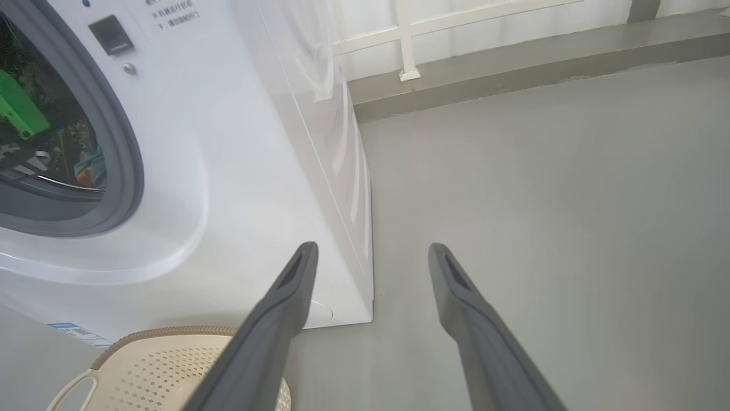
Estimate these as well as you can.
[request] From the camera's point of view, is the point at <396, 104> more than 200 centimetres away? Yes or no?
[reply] no
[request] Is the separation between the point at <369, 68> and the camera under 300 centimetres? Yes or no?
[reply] yes
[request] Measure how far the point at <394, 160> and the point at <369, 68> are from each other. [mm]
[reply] approx 504 millimetres
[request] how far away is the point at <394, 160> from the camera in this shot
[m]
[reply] I'd say 0.826 metres.
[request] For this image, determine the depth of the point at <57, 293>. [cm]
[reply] Around 40.0 centimetres.
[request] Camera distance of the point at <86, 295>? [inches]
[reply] Its depth is about 15.9 inches.
